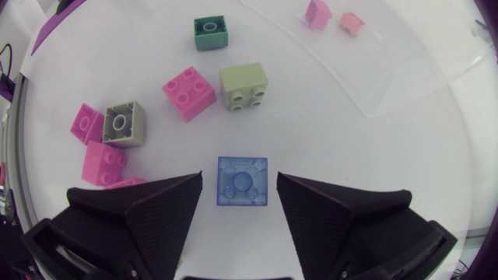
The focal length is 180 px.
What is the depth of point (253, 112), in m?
0.146
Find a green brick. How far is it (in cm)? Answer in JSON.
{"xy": [210, 26], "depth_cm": 15.4}
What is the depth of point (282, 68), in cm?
16.3
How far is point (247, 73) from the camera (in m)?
0.122
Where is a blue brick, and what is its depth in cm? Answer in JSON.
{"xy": [243, 171], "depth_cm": 11.0}
